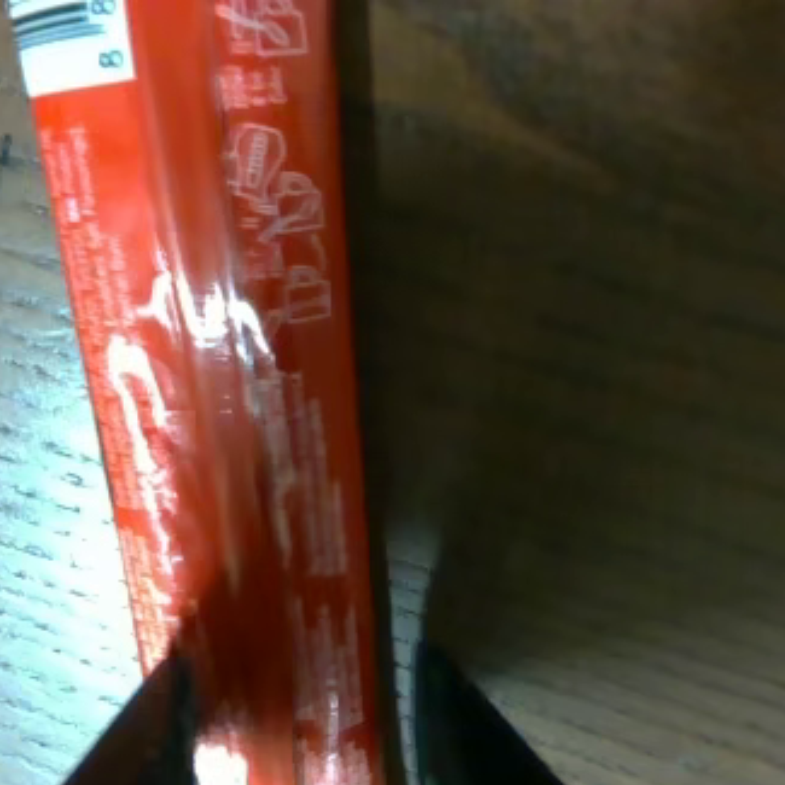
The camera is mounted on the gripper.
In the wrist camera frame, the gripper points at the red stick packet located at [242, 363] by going up.
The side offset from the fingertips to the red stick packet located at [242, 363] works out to 0.004 meters left.
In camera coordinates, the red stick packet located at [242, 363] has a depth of 0.077 meters.
